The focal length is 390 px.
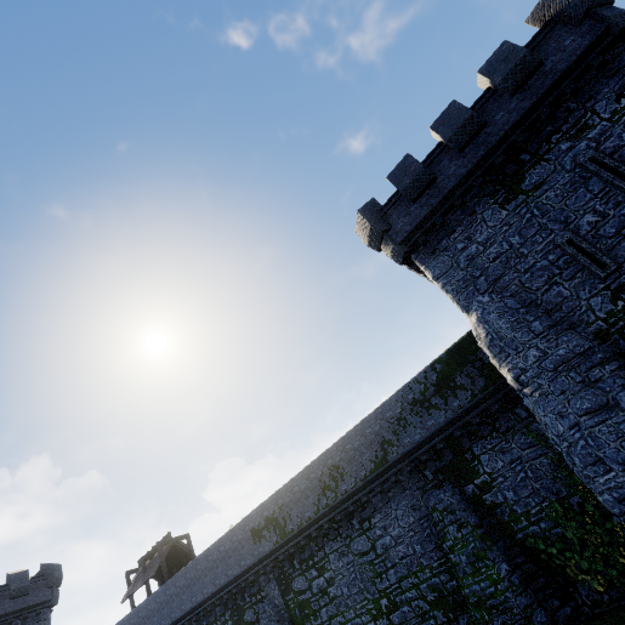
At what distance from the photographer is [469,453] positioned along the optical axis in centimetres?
1748

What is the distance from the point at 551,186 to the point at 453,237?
3.63 m

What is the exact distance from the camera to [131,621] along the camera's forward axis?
2993 cm

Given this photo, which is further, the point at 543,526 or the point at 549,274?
the point at 543,526

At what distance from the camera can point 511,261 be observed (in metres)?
14.9

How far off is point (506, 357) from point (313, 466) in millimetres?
12568

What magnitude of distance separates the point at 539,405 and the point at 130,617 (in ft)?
116

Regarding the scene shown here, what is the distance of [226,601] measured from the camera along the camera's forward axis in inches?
973

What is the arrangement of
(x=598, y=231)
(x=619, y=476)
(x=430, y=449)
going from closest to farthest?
(x=619, y=476) → (x=598, y=231) → (x=430, y=449)

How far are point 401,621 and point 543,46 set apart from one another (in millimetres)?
24641

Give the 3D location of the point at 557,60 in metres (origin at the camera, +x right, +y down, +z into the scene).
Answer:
(8.74, -9.06, 14.82)

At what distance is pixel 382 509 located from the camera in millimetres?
19396

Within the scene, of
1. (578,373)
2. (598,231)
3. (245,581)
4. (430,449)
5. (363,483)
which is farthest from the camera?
(245,581)

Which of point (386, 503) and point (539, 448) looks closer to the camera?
point (539, 448)

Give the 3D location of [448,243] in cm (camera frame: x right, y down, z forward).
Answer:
(555, -284, 1658)

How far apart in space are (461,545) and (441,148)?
1628 cm

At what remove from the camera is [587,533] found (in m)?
14.5

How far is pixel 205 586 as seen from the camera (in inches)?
1001

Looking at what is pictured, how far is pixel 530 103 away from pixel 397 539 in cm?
1933

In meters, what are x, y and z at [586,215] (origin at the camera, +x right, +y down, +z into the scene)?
(9.12, -3.23, 13.76)

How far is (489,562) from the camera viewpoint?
593 inches

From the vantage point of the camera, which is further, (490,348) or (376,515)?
(376,515)

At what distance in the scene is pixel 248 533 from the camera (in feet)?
78.6
